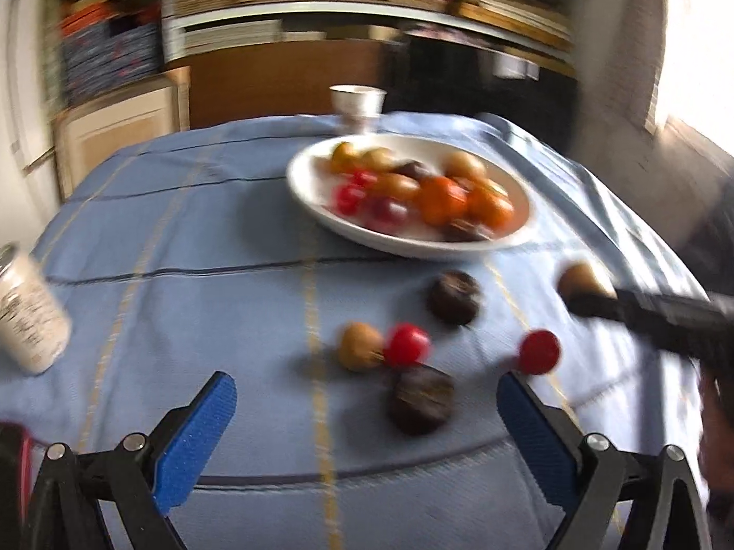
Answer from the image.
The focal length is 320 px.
Which is shorter in length in real life, the dark mangosteen near (455,295) or the small tan fruit near (359,346)?
=> The small tan fruit
Answer down or up: on screen, which way is the dark mangosteen near (455,295) from the paper cup near (357,105)?
=> Down
Determine whether the small tan fruit near (359,346) is down or up from the paper cup near (357,105) in the image.
=> Down
Measured from the red tomato near (408,346), is the paper cup near (357,105) up or down in the camera frame?
=> Up
